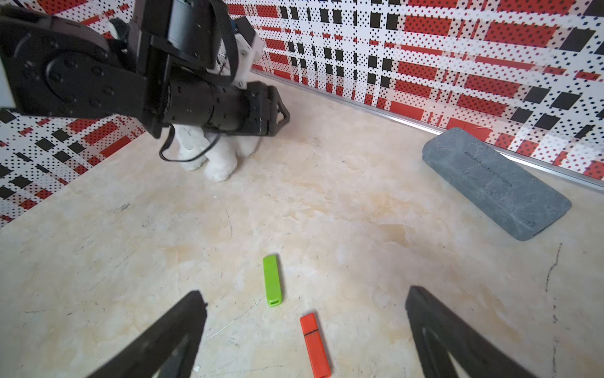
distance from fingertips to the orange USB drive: 17 cm
